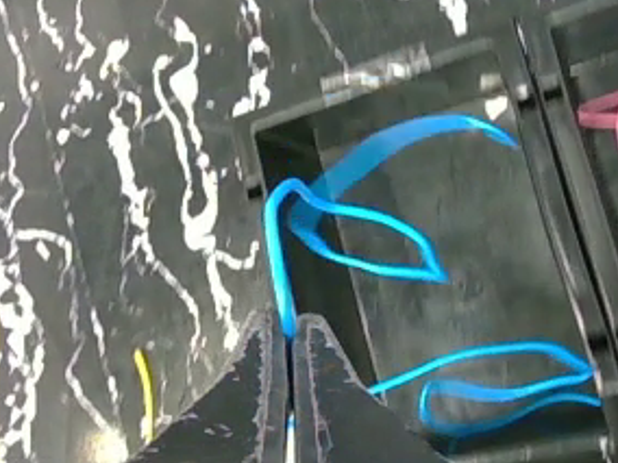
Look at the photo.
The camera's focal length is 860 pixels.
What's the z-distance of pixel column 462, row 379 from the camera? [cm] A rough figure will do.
39cm
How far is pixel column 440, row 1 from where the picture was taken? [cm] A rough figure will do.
40cm
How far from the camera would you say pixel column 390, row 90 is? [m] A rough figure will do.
0.34m
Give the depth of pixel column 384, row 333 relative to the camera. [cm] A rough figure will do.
40cm
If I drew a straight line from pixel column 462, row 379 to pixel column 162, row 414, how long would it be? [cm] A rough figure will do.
16cm
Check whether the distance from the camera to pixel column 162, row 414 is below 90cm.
yep
